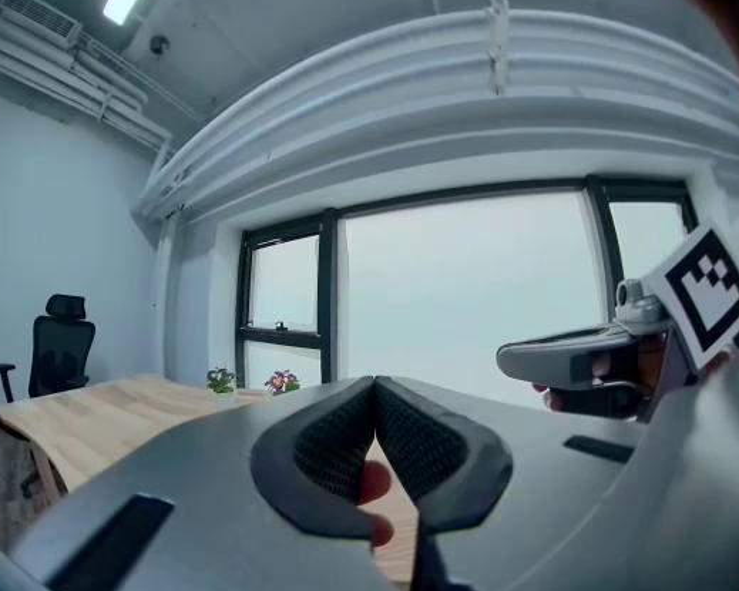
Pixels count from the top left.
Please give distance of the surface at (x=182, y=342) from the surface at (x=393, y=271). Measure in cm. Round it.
Roughly 201 cm.

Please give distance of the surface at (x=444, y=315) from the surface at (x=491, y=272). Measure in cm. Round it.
Roughly 35 cm.

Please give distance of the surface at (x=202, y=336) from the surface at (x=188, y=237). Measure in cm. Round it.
Roughly 107 cm.

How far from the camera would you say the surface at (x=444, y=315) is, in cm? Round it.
Roughly 118 cm.

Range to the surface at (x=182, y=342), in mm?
Roughly 1632 mm.

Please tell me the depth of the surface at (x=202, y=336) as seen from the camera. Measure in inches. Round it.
Roughly 58 in.

